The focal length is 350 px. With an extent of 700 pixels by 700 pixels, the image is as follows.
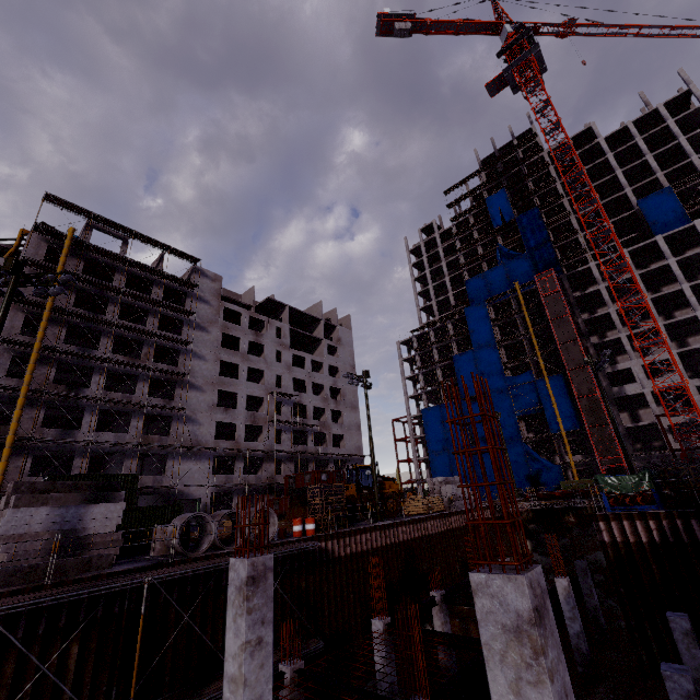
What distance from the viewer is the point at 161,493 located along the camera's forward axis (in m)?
35.5

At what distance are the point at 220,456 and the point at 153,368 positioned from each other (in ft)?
49.7

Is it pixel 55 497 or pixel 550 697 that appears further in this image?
pixel 55 497

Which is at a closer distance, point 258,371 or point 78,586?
point 78,586

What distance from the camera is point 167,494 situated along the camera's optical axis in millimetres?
35906

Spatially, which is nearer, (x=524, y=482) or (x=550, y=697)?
(x=550, y=697)

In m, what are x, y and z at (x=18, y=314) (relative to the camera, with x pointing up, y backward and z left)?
(3.21, -31.58, 29.95)

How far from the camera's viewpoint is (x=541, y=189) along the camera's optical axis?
65.2 meters

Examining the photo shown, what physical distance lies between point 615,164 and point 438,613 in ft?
235

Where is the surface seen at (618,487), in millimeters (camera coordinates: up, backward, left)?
(-7108, -18125, -13905)

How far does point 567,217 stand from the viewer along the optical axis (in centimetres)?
6103

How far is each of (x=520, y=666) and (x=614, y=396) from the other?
5607cm

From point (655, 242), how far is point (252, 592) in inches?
2570

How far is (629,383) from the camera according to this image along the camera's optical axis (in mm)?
49969

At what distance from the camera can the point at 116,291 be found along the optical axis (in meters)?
37.8

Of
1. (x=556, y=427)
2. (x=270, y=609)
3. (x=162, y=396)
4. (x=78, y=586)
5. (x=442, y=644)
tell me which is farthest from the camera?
(x=556, y=427)

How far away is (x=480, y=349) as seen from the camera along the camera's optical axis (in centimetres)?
5984

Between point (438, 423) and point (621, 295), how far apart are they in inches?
1357

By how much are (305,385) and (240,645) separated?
50.0 meters

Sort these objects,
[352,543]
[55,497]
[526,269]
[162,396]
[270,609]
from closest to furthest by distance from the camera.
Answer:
[270,609] < [55,497] < [352,543] < [162,396] < [526,269]

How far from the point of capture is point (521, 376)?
178 feet

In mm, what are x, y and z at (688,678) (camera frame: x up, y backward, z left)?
(-8496, -9047, -8750)

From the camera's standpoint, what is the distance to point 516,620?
3.53 meters
